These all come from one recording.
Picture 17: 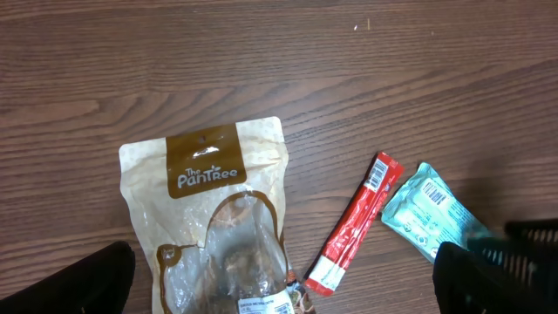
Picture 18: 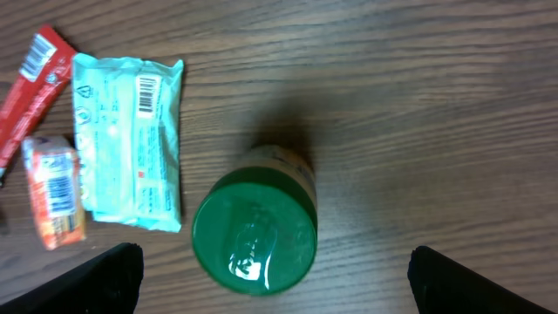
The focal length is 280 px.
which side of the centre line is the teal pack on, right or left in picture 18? left
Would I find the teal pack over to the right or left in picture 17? right
